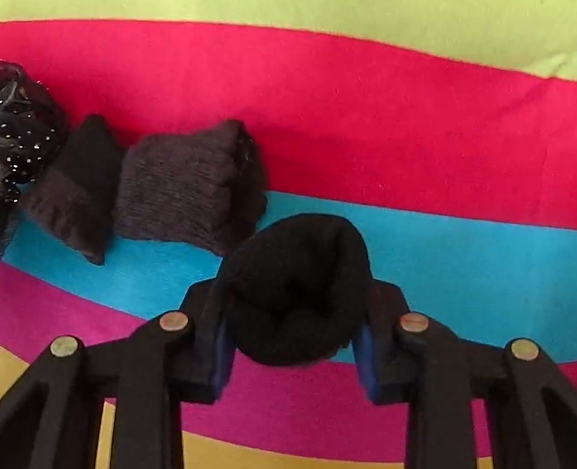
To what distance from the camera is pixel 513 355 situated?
6.9cm

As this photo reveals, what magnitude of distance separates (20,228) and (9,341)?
5.9cm

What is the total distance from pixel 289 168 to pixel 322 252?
0.066 m

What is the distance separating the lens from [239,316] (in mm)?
99

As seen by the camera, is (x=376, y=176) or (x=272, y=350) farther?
(x=376, y=176)

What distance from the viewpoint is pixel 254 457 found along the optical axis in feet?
0.448

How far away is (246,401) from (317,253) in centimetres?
8.0

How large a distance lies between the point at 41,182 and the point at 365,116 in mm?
143

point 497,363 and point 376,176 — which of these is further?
point 376,176

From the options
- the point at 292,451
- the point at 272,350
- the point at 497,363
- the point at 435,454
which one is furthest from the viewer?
the point at 292,451

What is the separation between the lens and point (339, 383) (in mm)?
144

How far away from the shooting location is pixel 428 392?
63 mm

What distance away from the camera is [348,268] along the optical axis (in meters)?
0.098

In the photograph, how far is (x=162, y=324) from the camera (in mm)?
83

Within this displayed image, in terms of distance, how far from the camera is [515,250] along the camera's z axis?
0.493ft

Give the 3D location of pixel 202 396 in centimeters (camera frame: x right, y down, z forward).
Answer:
(-1.9, 3.7, 7.5)

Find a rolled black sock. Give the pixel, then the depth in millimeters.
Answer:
(296,290), 104 millimeters

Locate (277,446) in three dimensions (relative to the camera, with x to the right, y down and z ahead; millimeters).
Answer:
(-5, 90, 138)
